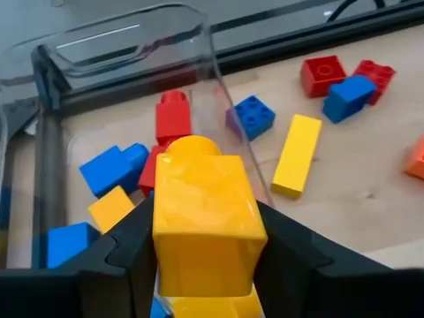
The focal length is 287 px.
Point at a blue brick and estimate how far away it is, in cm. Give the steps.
Position in the image: (252, 117)
Edges: (244, 100), (265, 131)
Size in pixels = sqrt((265 - 244)^2 + (131 - 100)^2) = 37 px
Actual size ≈ 3.5 cm
Depth = focal length * actual size / size in pixels = 287 * 3.5 / 37 = 27.1 cm
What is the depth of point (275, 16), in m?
1.588
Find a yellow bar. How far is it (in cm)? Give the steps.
Position in the image: (298, 155)
Edges: (281, 152), (311, 161)
Size in pixels = sqrt((311 - 281)^2 + (161 - 152)^2) = 31 px
Actual size ≈ 2.6 cm
Depth = focal length * actual size / size in pixels = 287 * 2.6 / 31 = 24.1 cm
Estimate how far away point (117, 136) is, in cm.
30.1
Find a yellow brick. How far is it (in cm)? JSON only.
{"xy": [205, 219], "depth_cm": 8.0}
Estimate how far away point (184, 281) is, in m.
0.086
